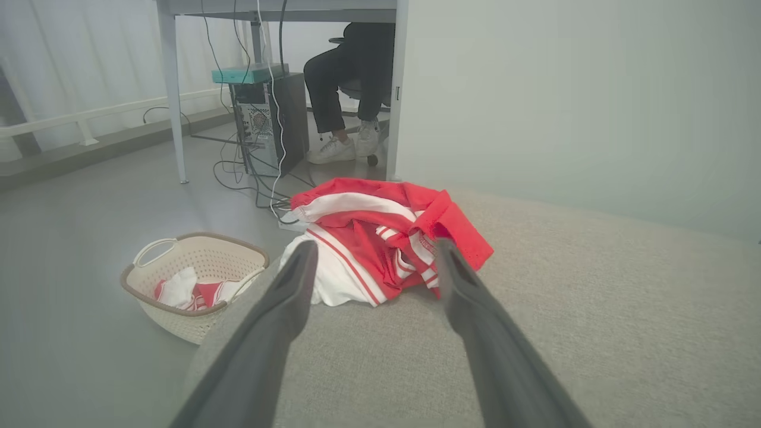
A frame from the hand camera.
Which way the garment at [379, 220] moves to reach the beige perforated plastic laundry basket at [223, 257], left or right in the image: left.
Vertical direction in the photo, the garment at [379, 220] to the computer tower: up.
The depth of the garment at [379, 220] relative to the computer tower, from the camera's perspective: closer.
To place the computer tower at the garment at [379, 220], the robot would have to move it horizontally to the right in the image.
